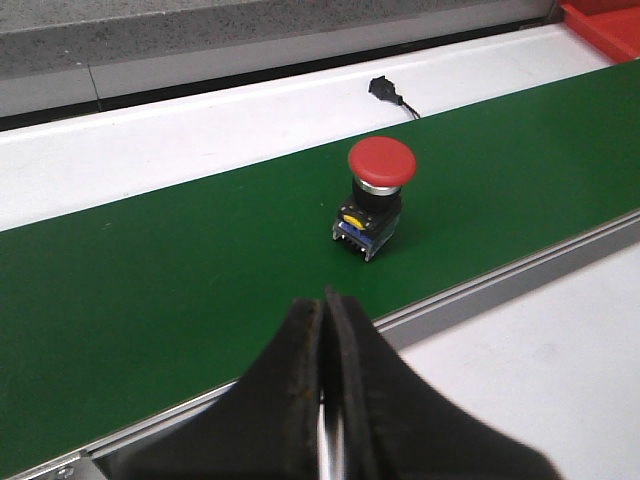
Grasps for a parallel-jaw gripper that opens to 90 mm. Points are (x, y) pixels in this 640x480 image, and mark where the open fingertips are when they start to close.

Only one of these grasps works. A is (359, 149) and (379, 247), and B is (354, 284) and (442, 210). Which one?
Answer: A

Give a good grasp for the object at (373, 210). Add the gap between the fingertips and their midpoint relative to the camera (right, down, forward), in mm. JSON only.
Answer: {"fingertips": [[324, 183], [423, 207]], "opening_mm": 60, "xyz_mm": [31, -14, 291]}

